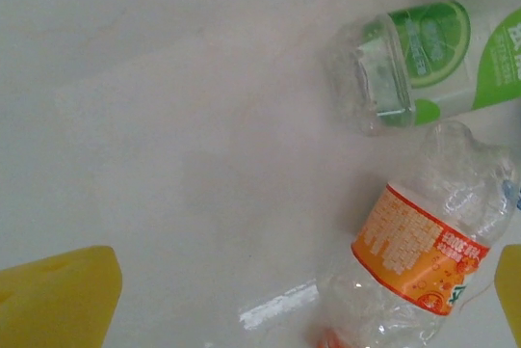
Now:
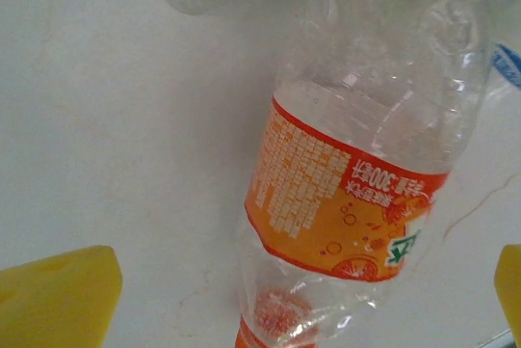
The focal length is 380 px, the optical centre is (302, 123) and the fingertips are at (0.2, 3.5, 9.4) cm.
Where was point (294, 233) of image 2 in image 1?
[399, 271]
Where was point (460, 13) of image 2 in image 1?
[508, 165]
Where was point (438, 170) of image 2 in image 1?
[487, 245]
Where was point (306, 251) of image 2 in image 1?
[405, 284]
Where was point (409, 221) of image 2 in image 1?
[466, 274]
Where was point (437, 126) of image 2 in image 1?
[491, 220]
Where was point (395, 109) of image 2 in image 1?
[470, 207]
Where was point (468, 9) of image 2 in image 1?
[512, 164]
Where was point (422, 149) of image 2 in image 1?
[481, 231]
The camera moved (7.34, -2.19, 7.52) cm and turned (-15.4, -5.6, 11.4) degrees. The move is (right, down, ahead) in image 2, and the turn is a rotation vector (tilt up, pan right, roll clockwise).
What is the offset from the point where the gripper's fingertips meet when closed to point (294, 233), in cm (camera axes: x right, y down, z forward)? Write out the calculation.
In image 1: (399, 271)
Lens distortion: small
With the camera's turn undone = (399, 271) rotated by (15.4, 5.6, -11.4) degrees = (450, 141)
Parallax in x = 450 - 294 = 156 px
Pixels from centre = 450 - 302 = 148 px
Depth = (focal length · move right - pixels from centre · move ahead) / parallax = (380 · 7.34 - 148 · 7.52) / 156 = (2789.2 - 1112.96) / 156 = 1676.24 / 156 = 10.7 cm
Right of the camera = (x - centre x) · depth / focal length = (294 - 302) · 10.7 / 380 = -0.2 cm
Down from the camera = (y - centre y) · depth / focal length = (233 - 123) · 10.7 / 380 = 3.1 cm
Offset = (right, down, depth) - fingertips = (-0.2, 3.1, 10.7) - (0.2, 3.5, 9.4) = (-0.4, -0.4, 1.3) cm
Between the fingers? maybe
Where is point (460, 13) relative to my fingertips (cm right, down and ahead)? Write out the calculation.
In image 1: (508, 165)
Lens distortion: small
With the camera's turn undone = (508, 165) rotated by (15.4, 5.6, -11.4) degrees = (558, 13)
Parallax in x = 558 - 460 = 98 px
Pixels from centre = 558 - 302 = 256 px
Depth = (focal length · move right - pixels from centre · move ahead) / parallax = (380 · 7.34 - 256 · 7.52) / 98 = (2789.2 - 1925.12) / 98 = 864.08 / 98 = 8.8 cm
Right of the camera = (x - centre x) · depth / focal length = (460 - 302) · 8.8 / 380 = 3.7 cm
Down from the camera = (y - centre y) · depth / focal length = (13 - 123) · 8.8 / 380 = -2.5 cm
Offset = (right, down, depth) - fingertips = (3.7, -2.5, 8.8) - (0.2, 3.5, 9.4) = (3.5, -6.0, -0.6) cm
Between the fingers? no
